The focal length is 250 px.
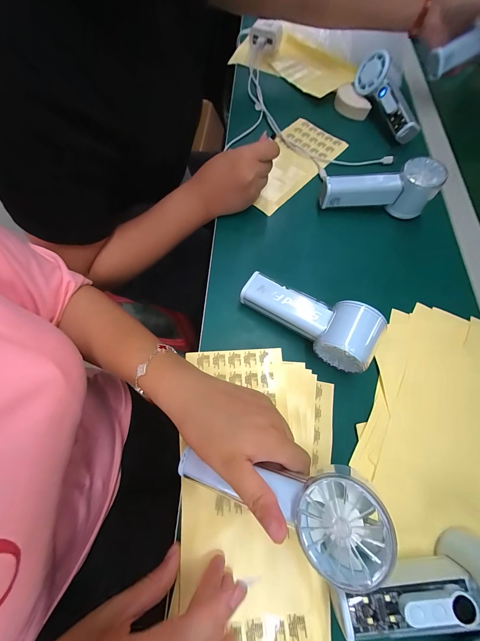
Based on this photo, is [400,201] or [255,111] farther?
[255,111]

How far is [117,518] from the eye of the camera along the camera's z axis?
32.5 cm

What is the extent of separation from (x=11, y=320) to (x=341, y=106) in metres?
0.59

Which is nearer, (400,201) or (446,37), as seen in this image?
(400,201)

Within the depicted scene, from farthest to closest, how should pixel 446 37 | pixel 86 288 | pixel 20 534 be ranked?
pixel 446 37
pixel 86 288
pixel 20 534

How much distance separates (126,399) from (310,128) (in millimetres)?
557

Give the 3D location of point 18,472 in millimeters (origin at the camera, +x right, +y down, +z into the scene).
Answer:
(-142, 97, 161)

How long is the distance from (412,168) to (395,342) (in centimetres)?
23.5

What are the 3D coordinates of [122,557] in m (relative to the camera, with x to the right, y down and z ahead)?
(-0.139, 0.279, 0.297)

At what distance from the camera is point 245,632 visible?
0.647ft

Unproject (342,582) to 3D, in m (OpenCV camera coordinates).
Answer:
(0.058, 0.149, 0.143)

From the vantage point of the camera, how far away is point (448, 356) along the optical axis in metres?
0.30

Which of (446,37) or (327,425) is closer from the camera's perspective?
(327,425)

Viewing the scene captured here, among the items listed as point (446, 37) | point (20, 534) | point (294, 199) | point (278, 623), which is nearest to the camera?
point (20, 534)

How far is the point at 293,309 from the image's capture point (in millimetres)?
273

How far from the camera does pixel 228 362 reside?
0.898 ft

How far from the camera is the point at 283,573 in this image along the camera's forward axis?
0.691 feet

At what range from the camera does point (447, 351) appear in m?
0.30

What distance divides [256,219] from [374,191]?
0.539ft

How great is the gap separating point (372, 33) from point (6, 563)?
0.81 m

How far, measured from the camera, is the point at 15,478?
0.522 ft

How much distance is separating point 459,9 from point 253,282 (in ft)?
1.80

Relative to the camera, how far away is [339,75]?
0.48 m
